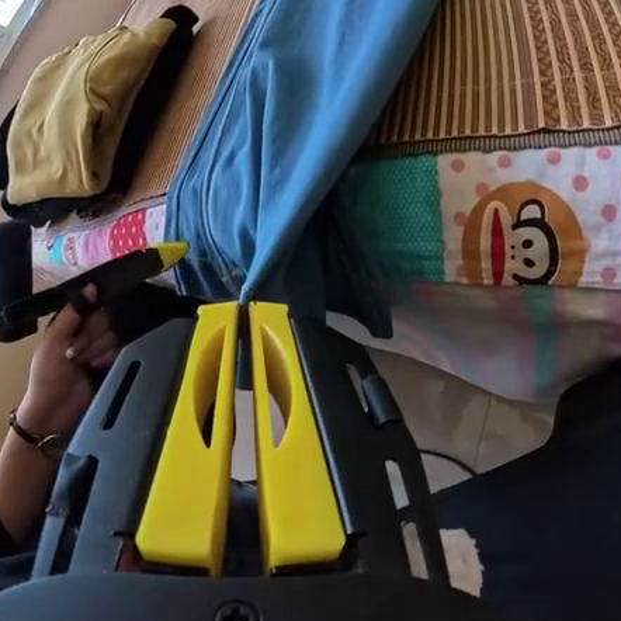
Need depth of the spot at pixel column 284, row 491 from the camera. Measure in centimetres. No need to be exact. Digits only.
7

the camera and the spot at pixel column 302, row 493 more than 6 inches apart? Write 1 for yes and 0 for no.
0

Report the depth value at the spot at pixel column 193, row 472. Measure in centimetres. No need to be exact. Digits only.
7

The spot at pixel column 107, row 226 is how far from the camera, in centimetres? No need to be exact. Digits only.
52

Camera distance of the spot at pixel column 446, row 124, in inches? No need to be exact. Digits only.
9

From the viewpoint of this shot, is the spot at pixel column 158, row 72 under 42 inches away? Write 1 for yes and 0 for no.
1

